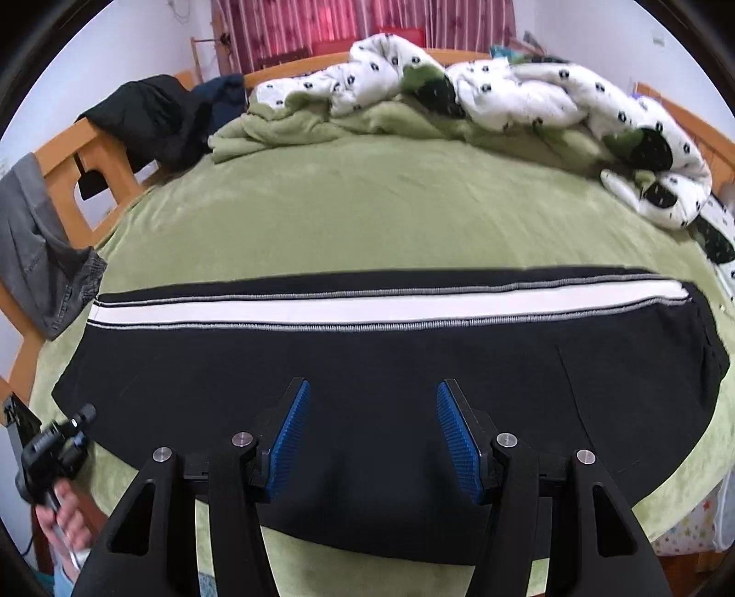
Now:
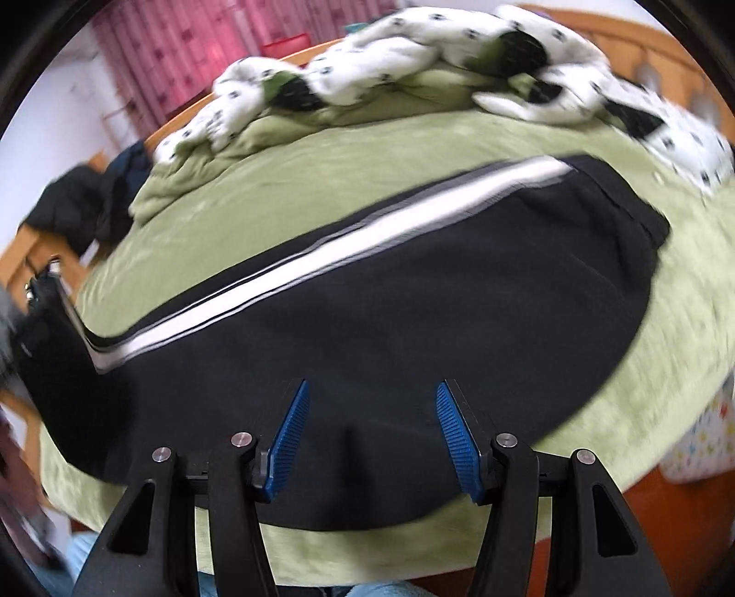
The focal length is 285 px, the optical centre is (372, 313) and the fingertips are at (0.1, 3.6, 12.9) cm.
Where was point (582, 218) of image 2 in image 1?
[686, 342]
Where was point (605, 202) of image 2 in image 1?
[703, 335]
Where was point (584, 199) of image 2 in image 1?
[692, 328]
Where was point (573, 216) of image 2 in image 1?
[682, 338]
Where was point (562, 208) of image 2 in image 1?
[677, 328]
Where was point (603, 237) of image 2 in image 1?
[694, 361]
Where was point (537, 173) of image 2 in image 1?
[669, 292]
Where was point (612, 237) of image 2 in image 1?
[700, 364]
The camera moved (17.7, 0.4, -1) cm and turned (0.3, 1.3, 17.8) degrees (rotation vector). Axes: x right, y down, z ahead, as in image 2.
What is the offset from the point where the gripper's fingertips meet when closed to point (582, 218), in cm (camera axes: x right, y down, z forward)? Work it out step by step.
In image 1: (686, 342)
Lens distortion: too large to triangulate
Estimated depth ~ 19.2 cm
Right of the camera ~ 18.6 cm
Down from the camera ~ -8.4 cm
From the fingertips = (right, down, depth) - fingertips = (18.6, -8.4, 19.2) - (0.1, 3.6, 12.9) = (18.5, -12.0, 6.3) cm
If I closed now, would that point be between the fingertips? no
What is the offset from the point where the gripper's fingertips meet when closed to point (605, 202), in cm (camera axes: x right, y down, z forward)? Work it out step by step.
In image 1: (703, 335)
Lens distortion: too large to triangulate
Estimated depth ~ 17.7 cm
Right of the camera ~ 20.9 cm
Down from the camera ~ -10.0 cm
From the fingertips = (right, down, depth) - fingertips = (20.9, -10.0, 17.7) - (0.1, 3.6, 12.9) = (20.8, -13.6, 4.8) cm
If I closed now, would that point be between the fingertips? no
